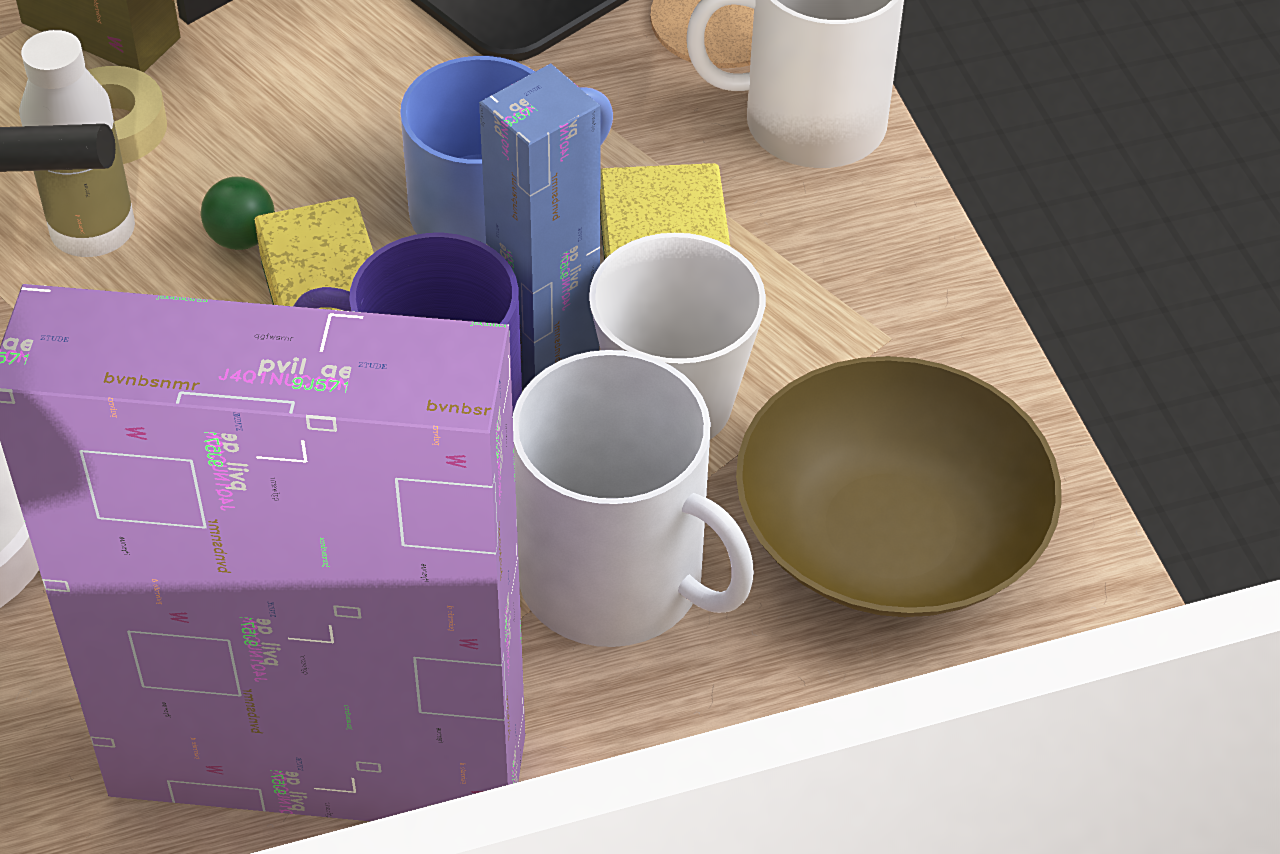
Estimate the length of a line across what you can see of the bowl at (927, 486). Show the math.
Physical span ≈ 15.7 cm
Endpoints: (737, 486), (1060, 486)
Apparent span = 1060 - 737 = 323 px
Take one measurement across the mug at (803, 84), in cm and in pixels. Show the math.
Physical span ≈ 10.4 cm
Endpoints: (711, 84), (892, 84)
Apparent span = 892 - 711 = 181 px
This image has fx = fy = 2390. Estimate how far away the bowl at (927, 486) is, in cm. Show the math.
Depth = focal length · physical span / apparent span = 2390 · 15.7 / 323 = 116.2 cm
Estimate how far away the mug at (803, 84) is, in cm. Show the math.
Depth = focal length · physical span / apparent span = 2390 · 10.4 / 181 = 137.3 cm
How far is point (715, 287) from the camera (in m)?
1.219
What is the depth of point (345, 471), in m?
0.884
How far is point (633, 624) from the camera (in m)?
1.135
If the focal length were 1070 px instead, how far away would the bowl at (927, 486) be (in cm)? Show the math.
Depth = focal length · physical span / apparent span = 1070 · 15.7 / 323 = 52.0 cm
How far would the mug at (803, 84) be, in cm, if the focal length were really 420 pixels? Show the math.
Depth = focal length · physical span / apparent span = 420 · 10.4 / 181 = 24.1 cm
